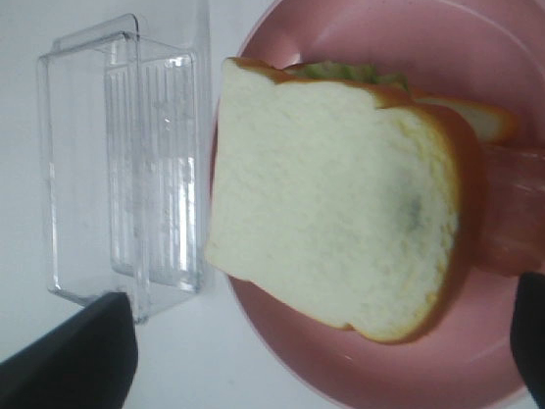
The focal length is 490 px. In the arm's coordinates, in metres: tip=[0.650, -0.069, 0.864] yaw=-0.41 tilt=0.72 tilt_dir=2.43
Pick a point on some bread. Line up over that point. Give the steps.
Bread: at (349, 188)
Going straight down, the gripper lands at: (434, 255)
Gap right in the image ≈ -0.036 m
Gap up in the image ≈ 0.020 m
Image right, in the arm's axes = (cos(yaw), sin(yaw)) = (cos(-0.41), sin(-0.41)) = (0.917, -0.399)
Image up, in the arm's axes = (-sin(yaw), cos(yaw)) = (0.399, 0.917)
Move = gap right × image right + gap up × image up = -0.036 × (0.917, -0.399) + 0.020 × (0.399, 0.917) = (-0.025, 0.033) m
New position = tip + move = (0.650, -0.069) + (-0.025, 0.033) = (0.625, -0.036) m
Length of the move = √((-0.025)² + 0.033²) = 0.041 m
Lined up before the move (within 0.02 m)? 0.041 ≥ 0.02, so no
